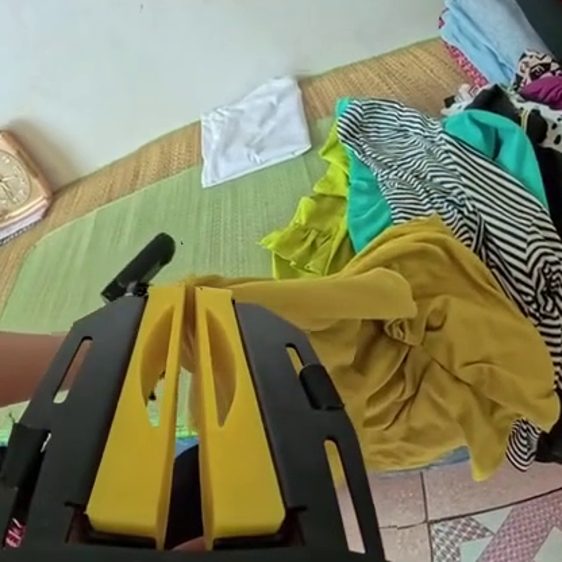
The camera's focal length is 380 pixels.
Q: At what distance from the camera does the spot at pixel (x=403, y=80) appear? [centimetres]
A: Somewhere near 103.2 centimetres.
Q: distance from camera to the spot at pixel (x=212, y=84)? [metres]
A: Around 1.189 metres.
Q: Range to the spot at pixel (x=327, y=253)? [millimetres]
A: Around 707 millimetres.
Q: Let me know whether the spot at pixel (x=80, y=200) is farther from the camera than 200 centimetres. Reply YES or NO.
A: NO
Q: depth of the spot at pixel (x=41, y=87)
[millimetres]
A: Roughly 1071 millimetres from the viewpoint.
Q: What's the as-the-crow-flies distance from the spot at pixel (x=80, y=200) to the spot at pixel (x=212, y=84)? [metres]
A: approx 0.651 metres
